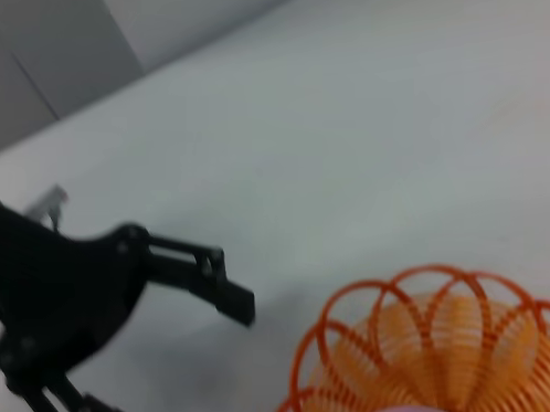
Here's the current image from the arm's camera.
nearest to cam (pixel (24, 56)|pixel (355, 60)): Pixel (355, 60).
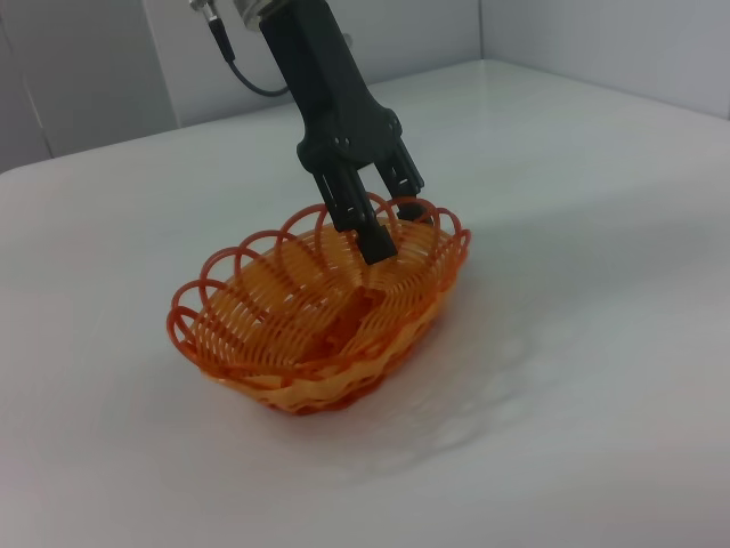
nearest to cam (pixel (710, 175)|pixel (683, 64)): Pixel (710, 175).
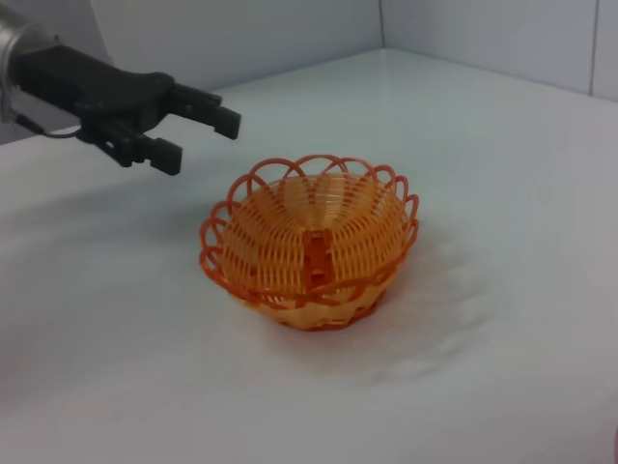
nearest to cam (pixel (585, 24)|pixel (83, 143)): Pixel (585, 24).
